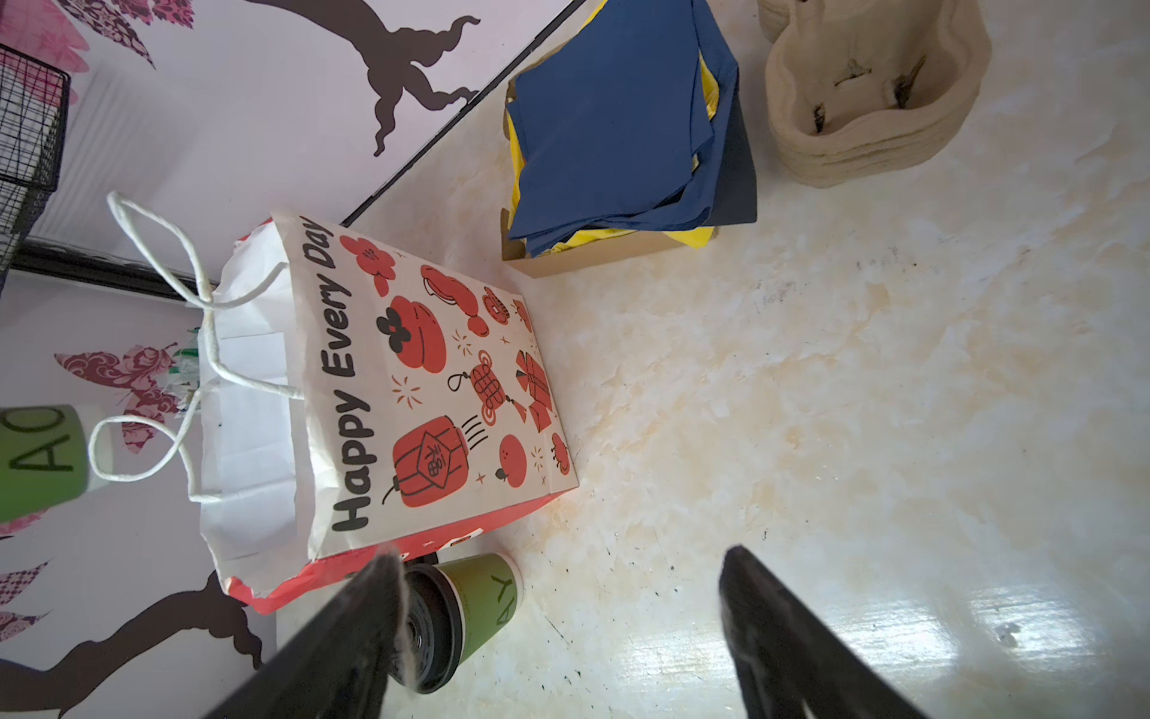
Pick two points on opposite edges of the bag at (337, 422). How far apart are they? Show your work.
Actual size ≈ 20.6 cm
Opposite edges: (327, 583), (350, 231)
Apparent size = √((350 − 327)² + (583 − 231)²) = 353 px
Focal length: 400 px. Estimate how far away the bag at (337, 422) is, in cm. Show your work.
Distance = focal length × actual size ÷ apparent size = 400 × 20.6 ÷ 353 = 23.3 cm
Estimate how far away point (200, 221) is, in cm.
67.9
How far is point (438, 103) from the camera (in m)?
0.61
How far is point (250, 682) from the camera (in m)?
0.06
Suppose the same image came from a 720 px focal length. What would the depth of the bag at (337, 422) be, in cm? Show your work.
Distance = focal length × actual size ÷ apparent size = 720 × 20.6 ÷ 353 = 42.0 cm
